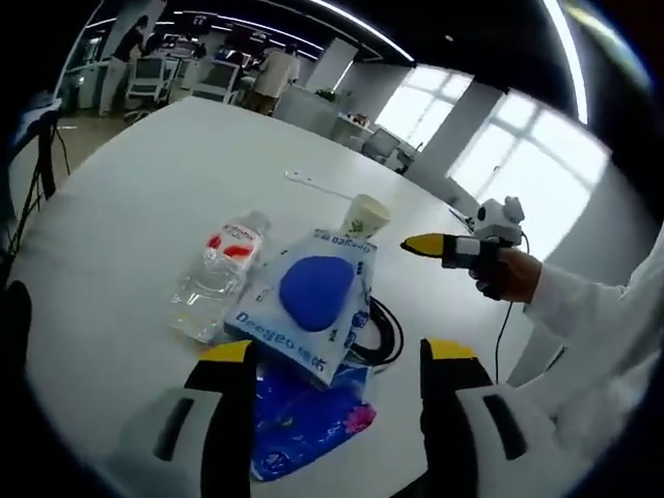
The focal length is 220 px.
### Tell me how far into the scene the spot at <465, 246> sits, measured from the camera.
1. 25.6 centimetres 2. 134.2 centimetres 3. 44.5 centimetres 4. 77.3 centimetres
1

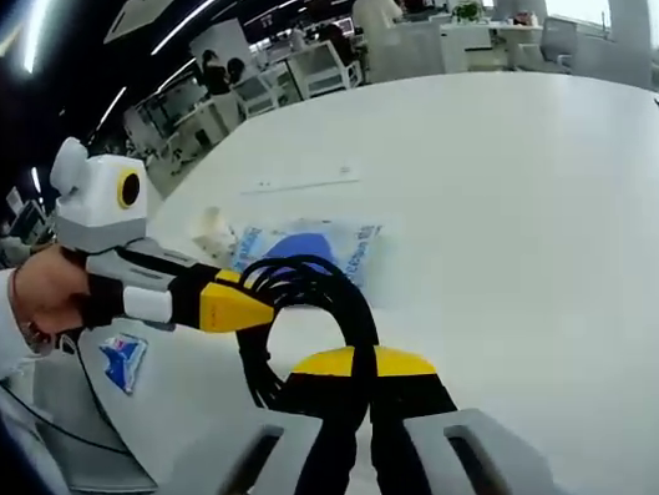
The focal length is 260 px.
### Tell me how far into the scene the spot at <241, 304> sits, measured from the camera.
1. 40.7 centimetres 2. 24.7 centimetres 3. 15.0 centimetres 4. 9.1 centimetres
3

